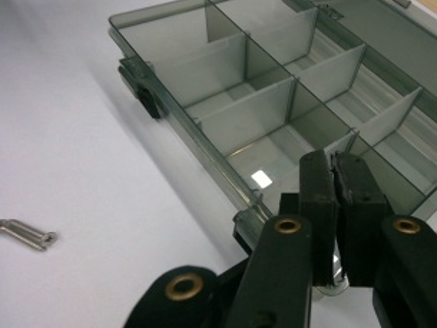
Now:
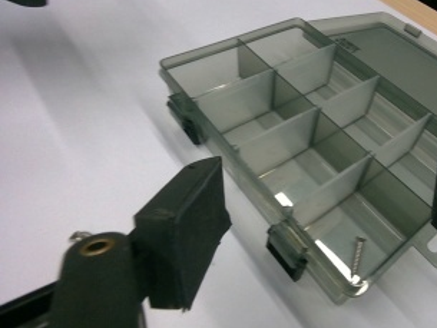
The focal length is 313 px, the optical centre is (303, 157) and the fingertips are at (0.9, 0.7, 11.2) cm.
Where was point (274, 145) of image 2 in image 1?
[244, 119]
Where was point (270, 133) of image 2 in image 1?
[239, 105]
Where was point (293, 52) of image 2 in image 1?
[270, 17]
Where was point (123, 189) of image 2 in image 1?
[66, 170]
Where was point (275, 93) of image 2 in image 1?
[248, 61]
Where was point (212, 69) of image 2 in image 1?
[174, 31]
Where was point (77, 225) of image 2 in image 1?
[6, 212]
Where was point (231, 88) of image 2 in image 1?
[195, 52]
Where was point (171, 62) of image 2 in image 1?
[123, 20]
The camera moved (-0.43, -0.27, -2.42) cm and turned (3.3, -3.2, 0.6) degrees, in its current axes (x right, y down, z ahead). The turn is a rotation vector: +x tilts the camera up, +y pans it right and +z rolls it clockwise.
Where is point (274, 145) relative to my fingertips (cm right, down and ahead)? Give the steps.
Match in image 1: (244, 119)
Lens distortion: small
With the camera's turn undone = (244, 119) rotated by (-3.3, 3.2, -0.6) degrees = (262, 138)
Shift in x = 262 - 274 = -12 px
Pixels from centre = 262 - 303 = -41 px
Depth = (focal length × move right - pixels from centre × move ahead) / shift = (313 × (-0.43) - (-41) × (-2.42)) / (-12) = (-134.59 - 99.22) / (-12) = -233.81 / (-12) = 19.5 cm
Right of the camera = (x - centre x) × depth / focal length = (274 - 303) × 19.5 / 313 = -1.8 cm
Down from the camera = (y - centre y) × depth / focal length = (145 - 157) × 19.5 / 313 = -0.7 cm
Offset = (right, down, depth) - fingertips = (-1.8, -0.7, 19.5) - (0.9, 0.7, 11.2) = (-2.7, -1.4, 8.3) cm
Between the fingers? no
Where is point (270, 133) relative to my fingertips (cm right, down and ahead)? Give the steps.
Match in image 1: (239, 105)
Lens distortion: small
With the camera's turn undone = (239, 105) rotated by (-3.3, 3.2, -0.6) degrees = (257, 124)
Shift in x = 257 - 270 = -13 px
Pixels from centre = 257 - 303 = -46 px
Depth = (focal length × move right - pixels from centre × move ahead) / shift = (313 × (-0.43) - (-46) × (-2.42)) / (-13) = (-134.59 - 111.32) / (-13) = -245.91 / (-13) = 18.9 cm
Right of the camera = (x - centre x) × depth / focal length = (270 - 303) × 18.9 / 313 = -2.0 cm
Down from the camera = (y - centre y) × depth / focal length = (133 - 157) × 18.9 / 313 = -1.4 cm
Offset = (right, down, depth) - fingertips = (-2.0, -1.4, 18.9) - (0.9, 0.7, 11.2) = (-2.9, -2.1, 7.7) cm
Between the fingers? no
